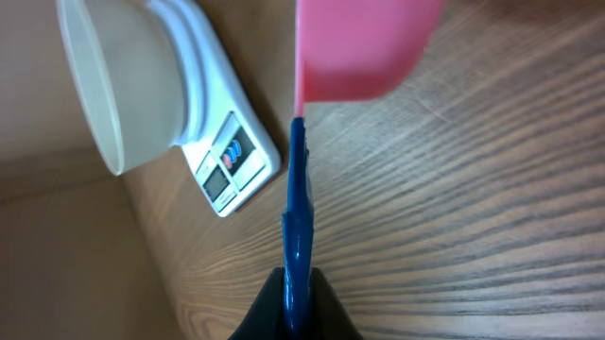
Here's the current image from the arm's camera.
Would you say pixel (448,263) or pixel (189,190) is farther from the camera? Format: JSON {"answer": "pixel (189,190)"}
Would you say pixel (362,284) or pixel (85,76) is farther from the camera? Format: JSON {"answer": "pixel (85,76)"}
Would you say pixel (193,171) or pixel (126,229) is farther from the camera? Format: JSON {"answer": "pixel (126,229)"}
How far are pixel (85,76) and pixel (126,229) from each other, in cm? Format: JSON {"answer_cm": 72.1}
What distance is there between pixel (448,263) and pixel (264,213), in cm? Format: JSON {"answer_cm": 18.5}
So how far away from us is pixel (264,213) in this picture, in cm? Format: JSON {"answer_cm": 31.0}
